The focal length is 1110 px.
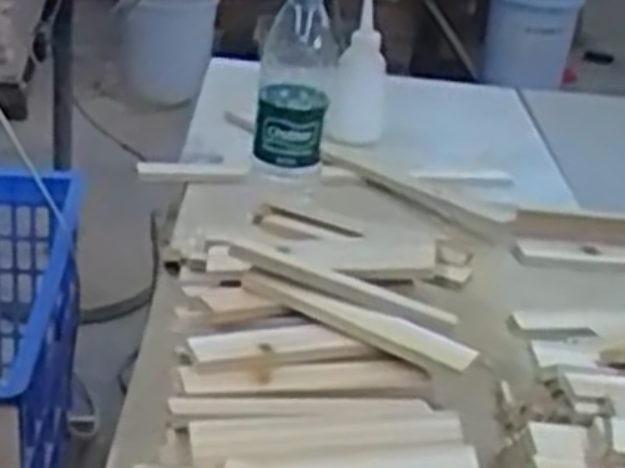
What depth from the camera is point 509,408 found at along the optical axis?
76.9 cm

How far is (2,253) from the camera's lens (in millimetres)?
1784

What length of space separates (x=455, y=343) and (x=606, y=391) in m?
0.096

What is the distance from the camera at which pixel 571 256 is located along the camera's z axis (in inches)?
41.07

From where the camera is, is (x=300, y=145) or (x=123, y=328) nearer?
(x=300, y=145)

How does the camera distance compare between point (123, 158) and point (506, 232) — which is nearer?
point (506, 232)

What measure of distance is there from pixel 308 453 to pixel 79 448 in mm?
1212

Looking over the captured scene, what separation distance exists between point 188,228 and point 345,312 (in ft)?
1.287

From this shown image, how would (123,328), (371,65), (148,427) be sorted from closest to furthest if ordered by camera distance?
(148,427), (371,65), (123,328)

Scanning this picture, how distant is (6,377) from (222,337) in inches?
48.24

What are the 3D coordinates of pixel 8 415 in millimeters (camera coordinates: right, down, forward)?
(-334, 200, 1198)

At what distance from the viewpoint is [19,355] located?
1813mm

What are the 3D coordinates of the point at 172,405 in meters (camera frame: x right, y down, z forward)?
(-0.083, 0.101, 0.652)

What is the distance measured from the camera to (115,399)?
2.002 metres

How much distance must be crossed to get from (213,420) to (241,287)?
0.134 m

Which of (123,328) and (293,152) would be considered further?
(123,328)

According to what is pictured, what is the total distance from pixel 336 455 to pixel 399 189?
0.486 meters

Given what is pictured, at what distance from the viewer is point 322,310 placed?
0.717 metres

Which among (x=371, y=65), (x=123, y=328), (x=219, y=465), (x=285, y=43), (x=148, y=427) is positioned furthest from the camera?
(x=123, y=328)

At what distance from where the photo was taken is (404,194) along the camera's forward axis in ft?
3.516

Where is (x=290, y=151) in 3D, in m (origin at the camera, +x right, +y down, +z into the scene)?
(-0.019, -0.071, 0.951)

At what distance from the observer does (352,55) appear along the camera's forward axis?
1.247 metres

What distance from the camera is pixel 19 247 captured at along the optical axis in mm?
1779
